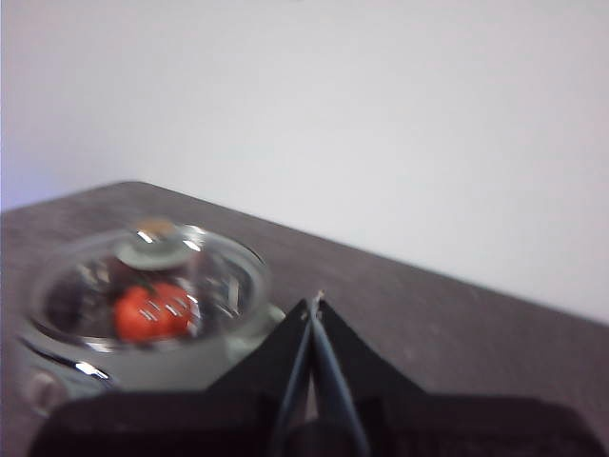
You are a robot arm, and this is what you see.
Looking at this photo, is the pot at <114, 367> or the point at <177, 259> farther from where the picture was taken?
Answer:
the point at <177, 259>
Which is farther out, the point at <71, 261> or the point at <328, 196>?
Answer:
the point at <328, 196>
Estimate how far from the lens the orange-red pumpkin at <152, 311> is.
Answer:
45.2 cm
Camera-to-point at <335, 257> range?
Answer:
84.5 cm
